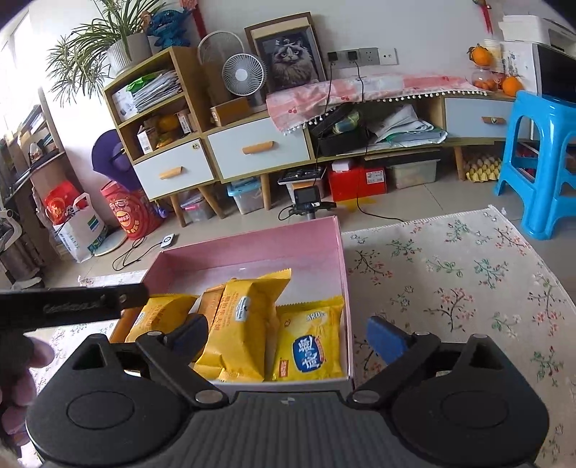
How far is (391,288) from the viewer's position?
26.2 centimetres

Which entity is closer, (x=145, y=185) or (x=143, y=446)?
(x=143, y=446)

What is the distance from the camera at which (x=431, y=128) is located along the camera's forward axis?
82.9 cm

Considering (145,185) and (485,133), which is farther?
(145,185)

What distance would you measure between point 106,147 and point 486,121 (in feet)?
5.579

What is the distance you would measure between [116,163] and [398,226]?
1276 mm

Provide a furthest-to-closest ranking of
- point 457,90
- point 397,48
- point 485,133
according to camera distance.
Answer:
1. point 397,48
2. point 485,133
3. point 457,90

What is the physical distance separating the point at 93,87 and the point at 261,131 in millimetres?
969

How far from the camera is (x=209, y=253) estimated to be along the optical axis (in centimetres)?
34.8

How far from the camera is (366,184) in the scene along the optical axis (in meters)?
1.014

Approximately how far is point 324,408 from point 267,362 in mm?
162

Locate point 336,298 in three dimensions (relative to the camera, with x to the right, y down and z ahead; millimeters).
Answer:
(41, 39, 234)

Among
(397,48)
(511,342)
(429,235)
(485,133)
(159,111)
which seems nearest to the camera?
(511,342)

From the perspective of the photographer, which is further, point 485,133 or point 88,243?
point 88,243

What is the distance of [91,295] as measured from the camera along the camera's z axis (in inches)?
5.02

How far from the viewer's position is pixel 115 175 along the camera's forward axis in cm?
106.0

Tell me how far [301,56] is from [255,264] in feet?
3.405

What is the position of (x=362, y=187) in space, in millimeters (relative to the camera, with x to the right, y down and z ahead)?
(291, -267, 1022)

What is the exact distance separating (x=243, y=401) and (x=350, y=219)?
0.945m

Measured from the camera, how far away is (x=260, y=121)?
88.9 cm

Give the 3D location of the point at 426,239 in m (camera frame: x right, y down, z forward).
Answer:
(0.171, -0.019, 0.303)

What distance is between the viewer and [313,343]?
20.6 centimetres

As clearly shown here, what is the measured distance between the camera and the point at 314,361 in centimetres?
19.3
